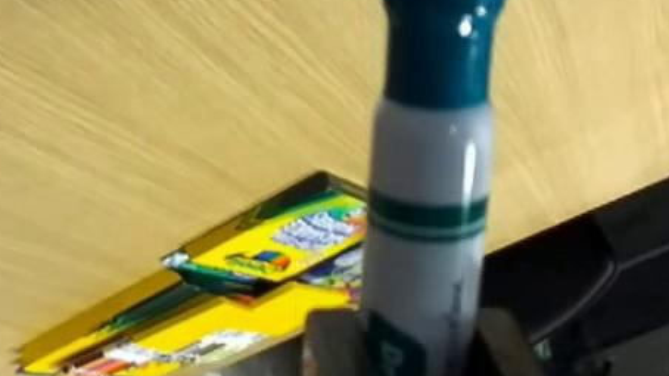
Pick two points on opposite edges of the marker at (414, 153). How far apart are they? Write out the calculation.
Real size ~ 1.6 cm
Edge pixels: (373, 149), (491, 162)
Size in the image = sqrt((491 - 373)**2 + (162 - 149)**2) = 119 px
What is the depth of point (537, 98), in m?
0.88
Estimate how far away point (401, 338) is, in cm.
15.4
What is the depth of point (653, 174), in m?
1.17
